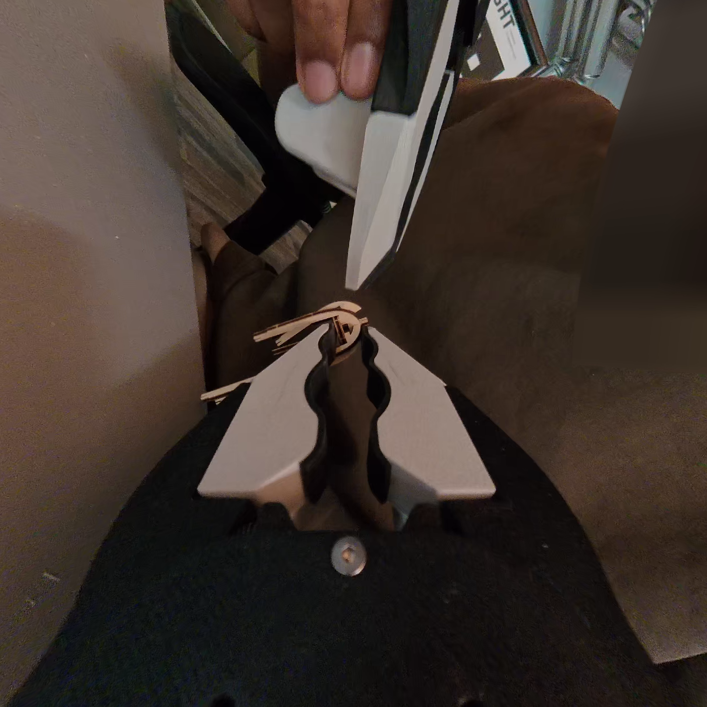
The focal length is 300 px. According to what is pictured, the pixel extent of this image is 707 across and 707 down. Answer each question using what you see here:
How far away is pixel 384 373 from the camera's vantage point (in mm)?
99

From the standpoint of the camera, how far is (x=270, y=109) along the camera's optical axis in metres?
0.281

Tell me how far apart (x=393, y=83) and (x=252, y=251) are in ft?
1.181

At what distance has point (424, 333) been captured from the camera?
0.665ft

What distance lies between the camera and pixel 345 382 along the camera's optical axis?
7.65 inches

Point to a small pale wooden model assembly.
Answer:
(336,324)

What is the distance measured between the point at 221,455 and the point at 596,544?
192 mm

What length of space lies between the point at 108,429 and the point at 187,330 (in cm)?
6.8

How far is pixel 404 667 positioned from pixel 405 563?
0.040 ft

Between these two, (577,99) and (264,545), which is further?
(577,99)

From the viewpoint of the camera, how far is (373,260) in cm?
12.7

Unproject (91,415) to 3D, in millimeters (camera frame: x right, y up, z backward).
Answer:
(-97, -23, -110)

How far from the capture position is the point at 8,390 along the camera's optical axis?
9.3 cm

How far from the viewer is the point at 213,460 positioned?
70 millimetres

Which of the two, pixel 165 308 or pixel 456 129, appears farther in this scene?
pixel 456 129

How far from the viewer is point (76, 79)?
170 millimetres

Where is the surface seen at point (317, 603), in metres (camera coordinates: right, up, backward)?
(-0.005, -0.038, -0.045)

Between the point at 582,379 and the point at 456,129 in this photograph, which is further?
the point at 456,129
